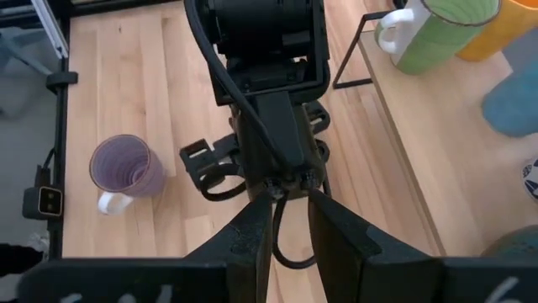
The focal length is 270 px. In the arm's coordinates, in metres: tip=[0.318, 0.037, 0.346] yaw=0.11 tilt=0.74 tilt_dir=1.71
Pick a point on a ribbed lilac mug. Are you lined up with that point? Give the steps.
Ribbed lilac mug: pixel (126, 165)
Going straight down, the gripper lands at: (277, 246)
Offset right in the image ≈ -0.248 m
Offset up in the image ≈ 0.122 m
Image right, in the arm's axes = (cos(yaw), sin(yaw)) = (cos(0.11), sin(0.11)) = (0.994, 0.110)
Image up, in the arm's axes = (-sin(yaw), cos(yaw)) = (-0.110, 0.994)
Move = offset right × image right + offset up × image up = -0.248 × (0.994, 0.110) + 0.122 × (-0.110, 0.994) = (-0.260, 0.094) m
New position = tip + move = (0.318, 0.037) + (-0.260, 0.094) = (0.058, 0.131) m
Distance to move = √((-0.260)² + 0.094²) = 0.276 m
Lined up (within 0.02 m)? 0.276 ≥ 0.02, so no
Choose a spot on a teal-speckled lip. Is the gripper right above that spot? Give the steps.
Teal-speckled lip: pixel (486, 21)
Going straight down, the gripper lands at: (277, 246)
Offset right in the image ≈ 0.218 m
Offset up in the image ≈ 0.211 m
Image right, in the arm's axes = (cos(yaw), sin(yaw)) = (cos(0.11), sin(0.11)) = (0.994, 0.110)
Image up, in the arm's axes = (-sin(yaw), cos(yaw)) = (-0.110, 0.994)
Move = offset right × image right + offset up × image up = 0.218 × (0.994, 0.110) + 0.211 × (-0.110, 0.994) = (0.193, 0.234) m
New position = tip + move = (0.318, 0.037) + (0.193, 0.234) = (0.511, 0.271) m
Distance to move = √(0.193² + 0.234²) = 0.303 m
Lined up (within 0.02 m)? 0.303 ≥ 0.02, so no
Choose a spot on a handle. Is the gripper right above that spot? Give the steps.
Handle: pixel (114, 201)
Going straight down, the gripper lands at: (277, 246)
Offset right in the image ≈ -0.235 m
Offset up in the image ≈ 0.055 m
Image right, in the arm's axes = (cos(yaw), sin(yaw)) = (cos(0.11), sin(0.11)) = (0.994, 0.110)
Image up, in the arm's axes = (-sin(yaw), cos(yaw)) = (-0.110, 0.994)
Move = offset right × image right + offset up × image up = -0.235 × (0.994, 0.110) + 0.055 × (-0.110, 0.994) = (-0.240, 0.029) m
New position = tip + move = (0.318, 0.037) + (-0.240, 0.029) = (0.078, 0.066) m
Distance to move = √((-0.240)² + 0.029²) = 0.242 m
Lined up (within 0.02 m)? 0.242 ≥ 0.02, so no
